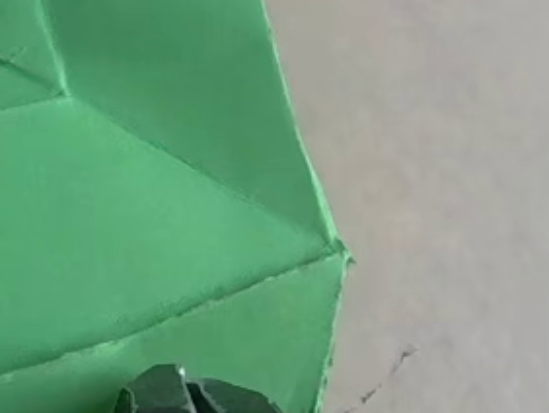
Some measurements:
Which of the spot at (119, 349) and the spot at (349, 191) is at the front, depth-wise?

the spot at (119, 349)

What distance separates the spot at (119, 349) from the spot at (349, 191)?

5.5 centimeters

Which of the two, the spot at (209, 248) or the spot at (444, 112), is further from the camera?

the spot at (444, 112)

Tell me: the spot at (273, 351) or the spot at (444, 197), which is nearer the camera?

the spot at (273, 351)

